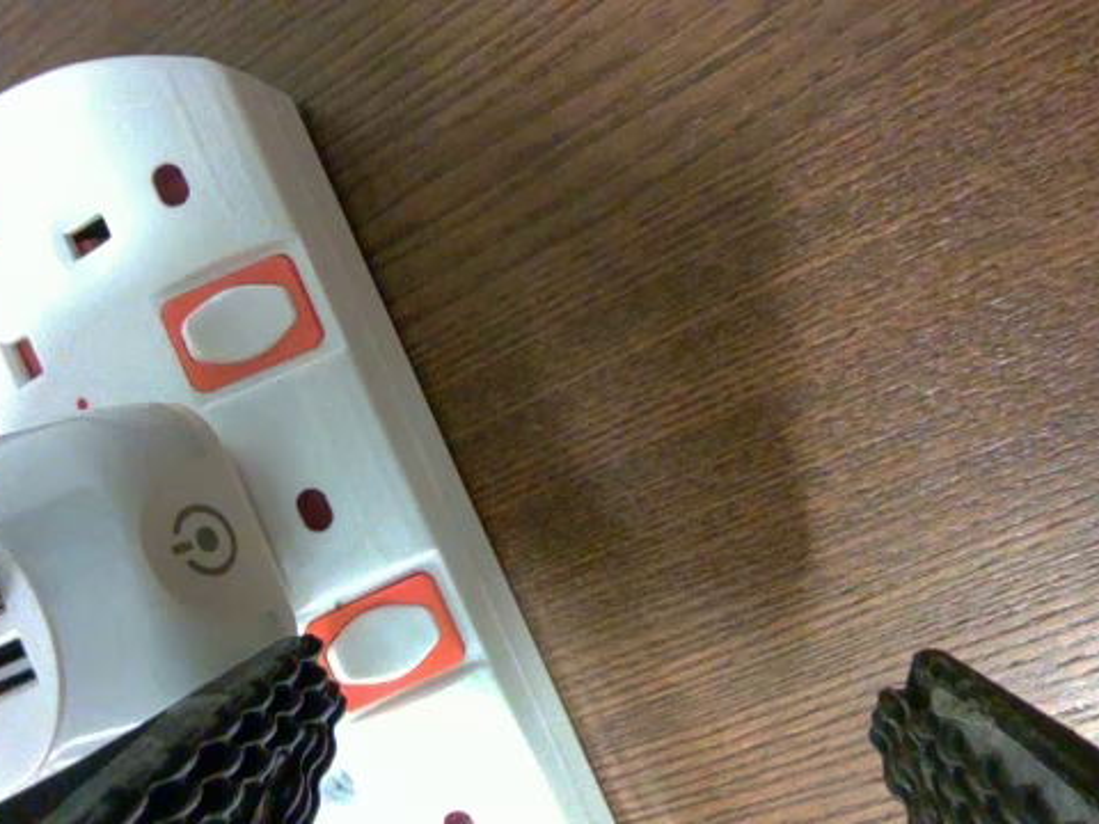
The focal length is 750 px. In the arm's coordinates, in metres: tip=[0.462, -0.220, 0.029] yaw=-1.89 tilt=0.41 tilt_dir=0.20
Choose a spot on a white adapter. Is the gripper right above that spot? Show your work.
White adapter: at (92, 504)
Going straight down, the gripper lands at: (662, 593)
Error right in the picture ≈ -0.057 m
Error up in the picture ≈ 0.024 m
Picture right, in the arm's axes = (cos(yaw), sin(yaw)) = (cos(-1.89), sin(-1.89)) = (-0.314, -0.949)
Picture up, in the arm's axes = (-sin(yaw), cos(yaw)) = (0.949, -0.314)
Move = error right × picture right + error up × picture up = -0.057 × (-0.314, -0.949) + 0.024 × (0.949, -0.314) = (0.041, 0.047) m
New position = tip + move = (0.462, -0.220) + (0.041, 0.047) = (0.503, -0.173) m
Length of the move = √(0.041² + 0.047²) = 0.062 m
Lined up (within 0.02 m)? 0.062 ≥ 0.02, so no
